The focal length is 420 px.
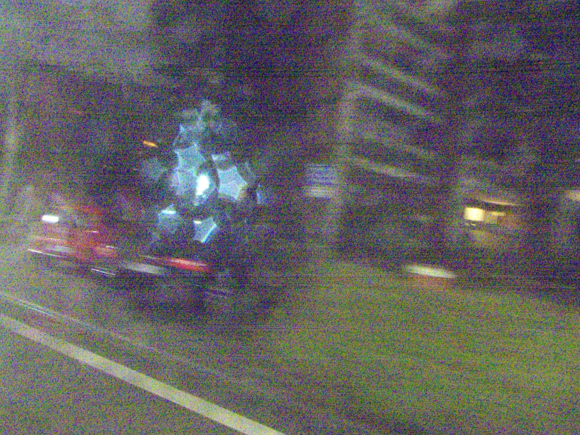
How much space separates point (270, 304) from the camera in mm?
8563

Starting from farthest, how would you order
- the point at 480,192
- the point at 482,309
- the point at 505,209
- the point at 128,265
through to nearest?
the point at 505,209 → the point at 480,192 → the point at 128,265 → the point at 482,309

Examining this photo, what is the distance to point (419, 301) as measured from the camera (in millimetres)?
5434

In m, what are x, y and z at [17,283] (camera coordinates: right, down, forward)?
(-5.13, 1.19, 7.69)

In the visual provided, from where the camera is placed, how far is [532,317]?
531 cm

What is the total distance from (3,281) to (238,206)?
1607cm

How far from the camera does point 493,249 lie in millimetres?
16486

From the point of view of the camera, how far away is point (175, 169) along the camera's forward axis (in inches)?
595

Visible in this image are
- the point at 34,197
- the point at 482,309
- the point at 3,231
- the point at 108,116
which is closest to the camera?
the point at 482,309

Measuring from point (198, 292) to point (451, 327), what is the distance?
11.2 ft

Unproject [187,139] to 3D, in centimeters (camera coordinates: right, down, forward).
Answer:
(-395, -289, 1613)

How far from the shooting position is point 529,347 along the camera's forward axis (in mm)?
4485

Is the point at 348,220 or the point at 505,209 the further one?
the point at 505,209

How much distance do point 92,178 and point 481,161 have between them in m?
16.5

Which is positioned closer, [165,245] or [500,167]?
[165,245]

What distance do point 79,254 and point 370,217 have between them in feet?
29.4

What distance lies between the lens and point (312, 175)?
351 inches

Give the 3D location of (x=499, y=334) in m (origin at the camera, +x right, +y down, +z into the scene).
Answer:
(2.29, 1.24, 4.61)

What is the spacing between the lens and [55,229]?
351 inches

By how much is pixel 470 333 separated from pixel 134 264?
4561mm

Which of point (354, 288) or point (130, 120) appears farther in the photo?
point (130, 120)

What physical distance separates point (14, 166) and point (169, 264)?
11622mm

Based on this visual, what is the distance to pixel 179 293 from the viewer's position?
233 inches
